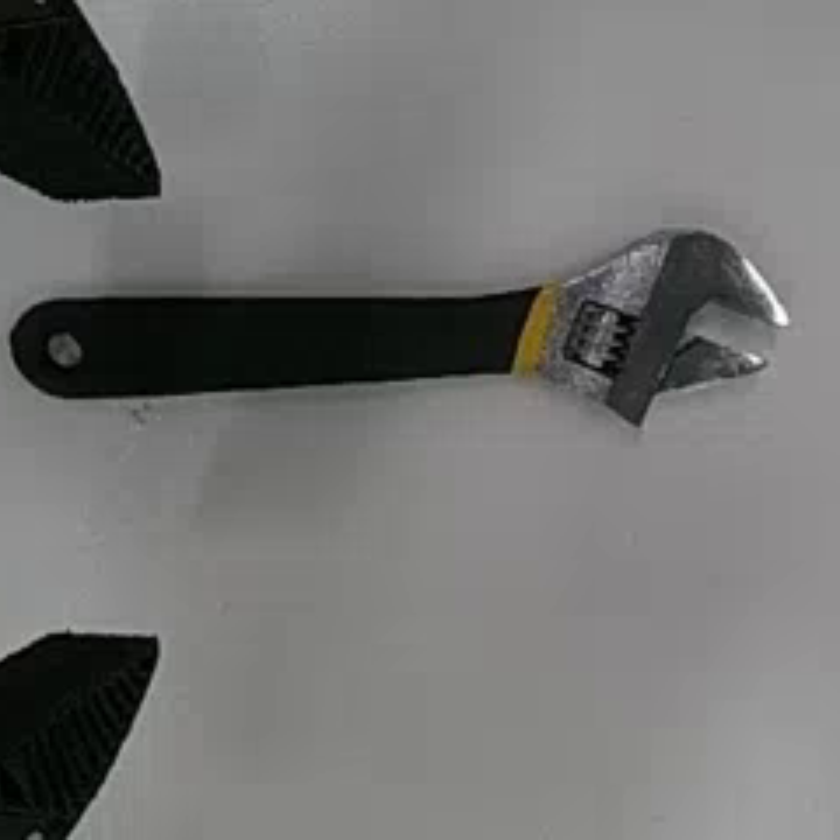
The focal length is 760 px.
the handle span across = 2.2 centimeters
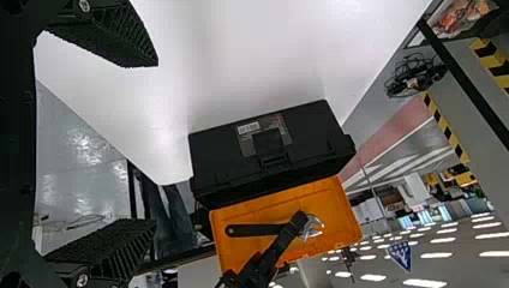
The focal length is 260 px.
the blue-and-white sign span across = 38.3 centimeters
